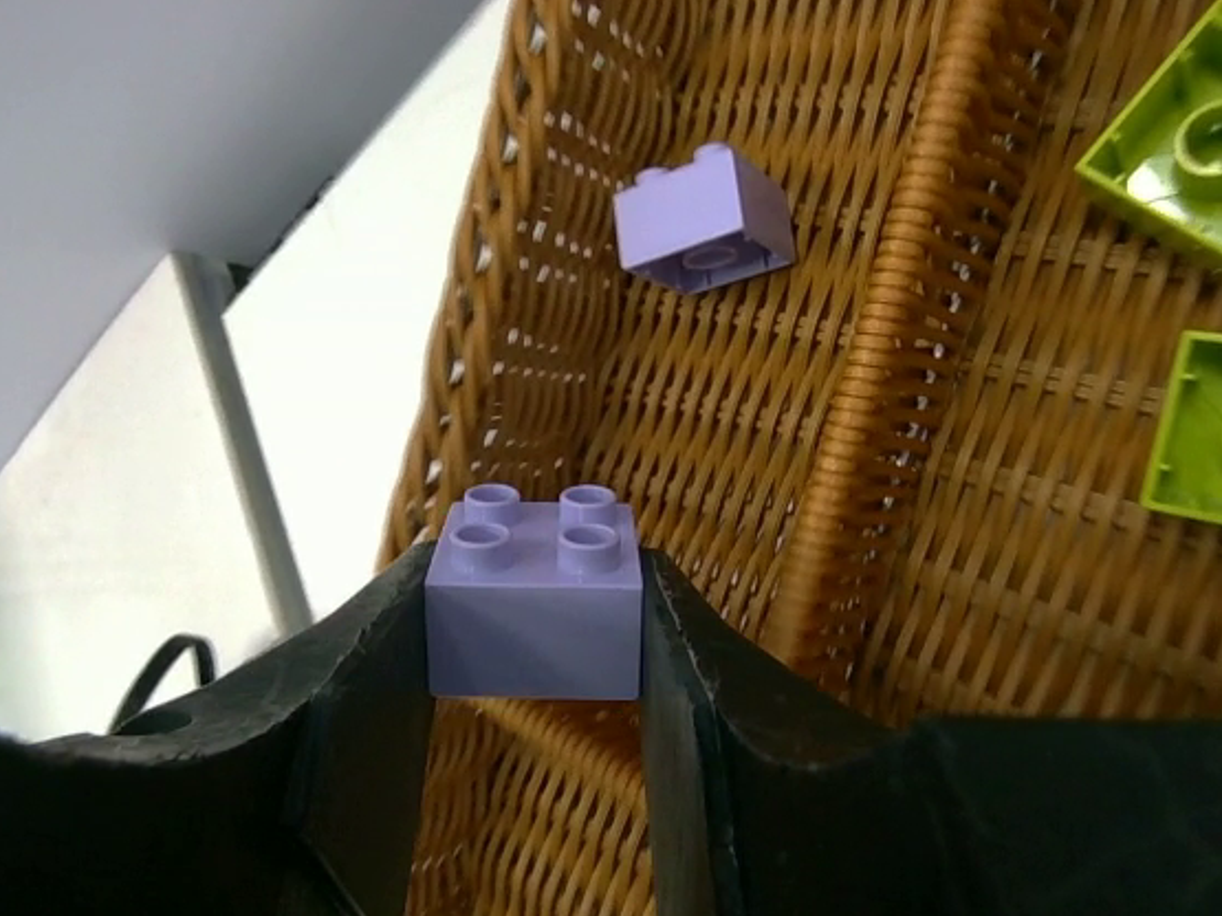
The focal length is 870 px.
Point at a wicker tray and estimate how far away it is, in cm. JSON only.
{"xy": [884, 441], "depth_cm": 16.4}
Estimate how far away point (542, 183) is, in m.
0.207
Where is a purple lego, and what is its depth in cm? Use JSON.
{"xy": [531, 582], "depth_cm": 12.3}
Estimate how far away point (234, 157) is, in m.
0.369
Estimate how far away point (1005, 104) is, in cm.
16.0
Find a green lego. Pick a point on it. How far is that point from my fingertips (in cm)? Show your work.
Where the fingertips would meet: at (538, 564), depth ≈ 14.9 cm
Green lego: at (1201, 474), depth ≈ 14.7 cm
Forward = object depth - fingertip depth = 14.7 - 14.9 = -0.2 cm
Right of the fingertips ≈ 11.4 cm
Down from the fingertips ≈ -1.6 cm
Straight-line distance = √(forward² + right² + down²) = √((-0.2)² + 11.4² + (-1.6)²) = 11.5 cm
